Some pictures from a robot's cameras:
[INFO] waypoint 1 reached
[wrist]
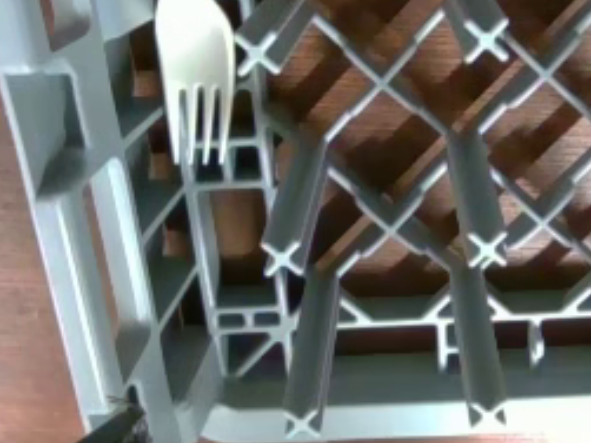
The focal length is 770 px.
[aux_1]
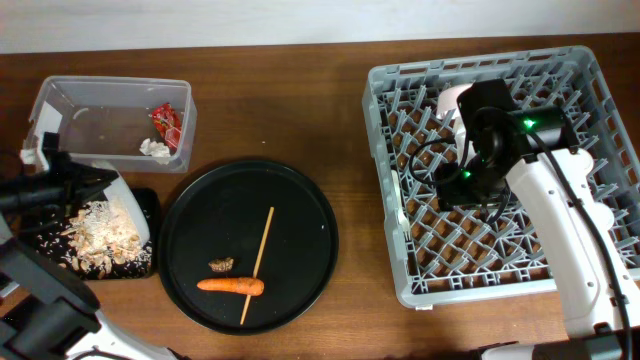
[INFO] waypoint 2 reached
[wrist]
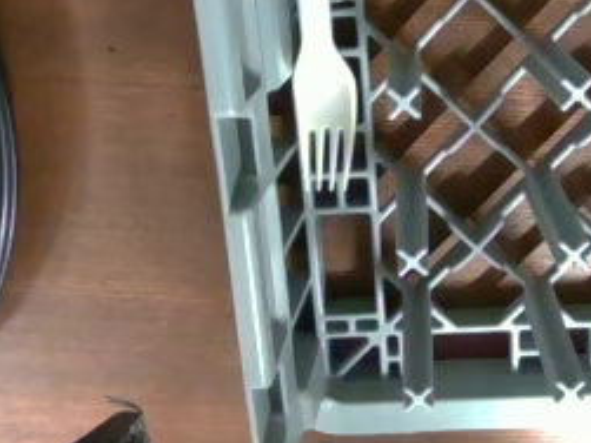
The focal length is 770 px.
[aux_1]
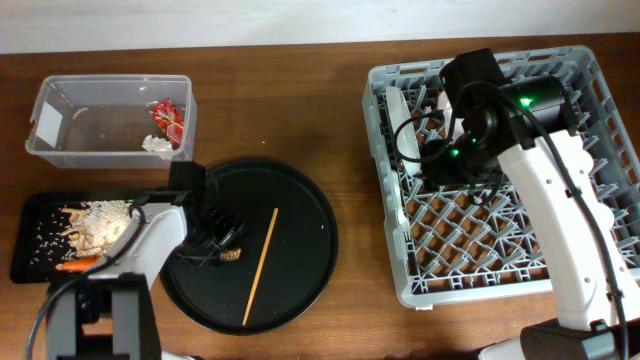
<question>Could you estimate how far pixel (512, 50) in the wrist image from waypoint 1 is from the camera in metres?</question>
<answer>0.257</answer>
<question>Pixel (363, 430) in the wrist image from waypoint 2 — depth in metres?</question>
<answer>0.351</answer>
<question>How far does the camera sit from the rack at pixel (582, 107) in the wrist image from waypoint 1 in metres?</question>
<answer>0.247</answer>
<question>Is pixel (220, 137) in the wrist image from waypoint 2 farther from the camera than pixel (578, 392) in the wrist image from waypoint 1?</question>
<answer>no</answer>
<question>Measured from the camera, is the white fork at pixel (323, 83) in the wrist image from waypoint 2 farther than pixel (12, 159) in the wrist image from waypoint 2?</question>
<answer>no</answer>
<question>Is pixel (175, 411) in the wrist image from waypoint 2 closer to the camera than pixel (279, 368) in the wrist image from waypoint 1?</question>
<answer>no</answer>
